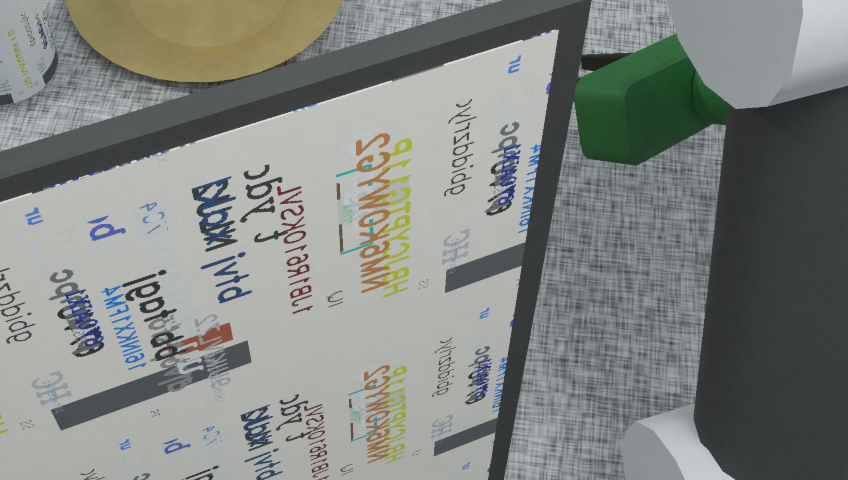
depth of point [177, 61]
Options: 1.502 m | 0.891 m | 0.528 m
0.891 m
Taking 0.81 m as the threshold, is point [200, 270] beyond it from the camera?
Options: No | Yes
No
Say whether point [783, 49] sits closer to the lens than point [518, 416] does.
Options: No | Yes
Yes
distance from camera to point [266, 419]?
Options: 0.092 m | 0.442 m | 0.201 m
0.442 m
For this image, determine the depth of point [206, 58].
Options: 1.719 m | 0.895 m
0.895 m
I'm checking: point [379, 140] further than 0.24 m from the camera?
Options: No | Yes
Yes
